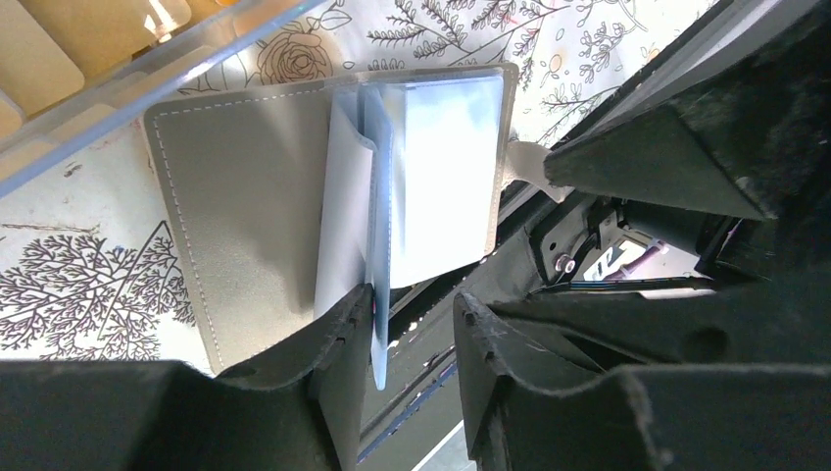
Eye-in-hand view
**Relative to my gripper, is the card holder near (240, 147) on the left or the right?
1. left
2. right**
1. left

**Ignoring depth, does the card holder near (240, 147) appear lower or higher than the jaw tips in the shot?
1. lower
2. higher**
2. higher

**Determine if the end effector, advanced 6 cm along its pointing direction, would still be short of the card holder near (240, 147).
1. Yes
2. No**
2. No

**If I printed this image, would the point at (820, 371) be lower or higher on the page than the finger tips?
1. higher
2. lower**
2. lower

